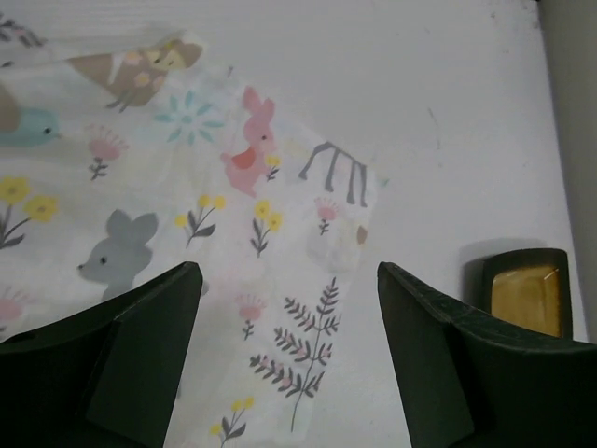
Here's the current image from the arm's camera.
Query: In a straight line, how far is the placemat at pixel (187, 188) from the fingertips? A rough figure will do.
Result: 11 cm
